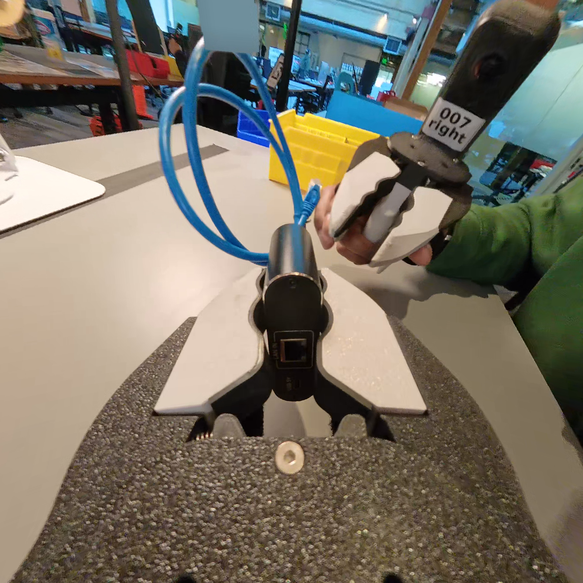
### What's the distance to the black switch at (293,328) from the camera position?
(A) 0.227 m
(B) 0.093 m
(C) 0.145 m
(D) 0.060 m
(B)

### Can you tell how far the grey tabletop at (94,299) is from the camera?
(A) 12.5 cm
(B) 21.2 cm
(B)

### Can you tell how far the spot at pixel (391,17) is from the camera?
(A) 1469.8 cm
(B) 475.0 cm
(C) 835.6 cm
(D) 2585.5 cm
(B)

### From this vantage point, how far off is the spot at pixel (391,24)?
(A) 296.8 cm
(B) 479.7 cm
(B)

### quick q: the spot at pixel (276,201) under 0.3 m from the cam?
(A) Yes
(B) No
(B)

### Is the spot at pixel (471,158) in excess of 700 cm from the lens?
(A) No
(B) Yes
(A)

